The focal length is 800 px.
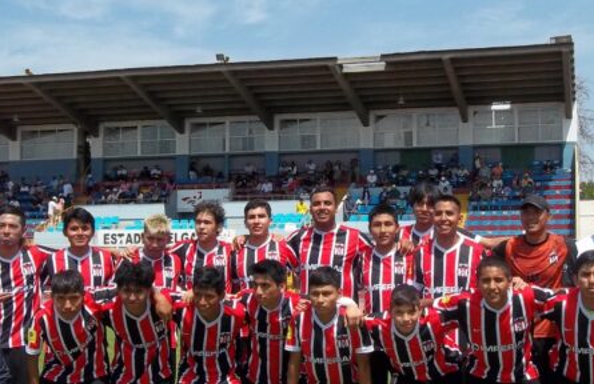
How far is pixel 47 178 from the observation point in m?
35.8

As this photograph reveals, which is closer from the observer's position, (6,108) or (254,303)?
(254,303)

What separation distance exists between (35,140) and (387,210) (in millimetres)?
32361

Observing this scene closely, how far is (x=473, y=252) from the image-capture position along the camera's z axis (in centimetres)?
611

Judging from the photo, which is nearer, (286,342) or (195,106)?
(286,342)

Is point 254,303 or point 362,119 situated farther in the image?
point 362,119

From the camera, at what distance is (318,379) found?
5700 millimetres

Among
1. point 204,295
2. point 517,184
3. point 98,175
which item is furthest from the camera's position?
point 98,175

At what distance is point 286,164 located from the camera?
108 ft

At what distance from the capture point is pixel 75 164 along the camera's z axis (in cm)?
3527

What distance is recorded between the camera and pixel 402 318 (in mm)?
5383

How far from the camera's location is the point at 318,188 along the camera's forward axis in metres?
6.62

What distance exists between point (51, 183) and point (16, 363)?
30.4 metres

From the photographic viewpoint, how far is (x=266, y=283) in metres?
5.67

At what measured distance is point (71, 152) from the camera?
3550 centimetres

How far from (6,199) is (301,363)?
104ft

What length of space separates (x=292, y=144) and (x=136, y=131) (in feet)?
22.7

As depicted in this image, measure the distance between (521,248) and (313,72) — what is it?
23378mm

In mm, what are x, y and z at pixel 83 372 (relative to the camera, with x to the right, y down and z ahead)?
(-1568, 1331, 5920)

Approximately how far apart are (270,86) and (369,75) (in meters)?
3.89

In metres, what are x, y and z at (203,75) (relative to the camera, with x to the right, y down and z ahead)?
(-3.43, -4.30, 29.58)

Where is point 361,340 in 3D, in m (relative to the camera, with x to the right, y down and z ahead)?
(0.45, 1.04, 5.56)

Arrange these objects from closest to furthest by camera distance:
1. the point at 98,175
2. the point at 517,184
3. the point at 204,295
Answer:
the point at 204,295 < the point at 517,184 < the point at 98,175
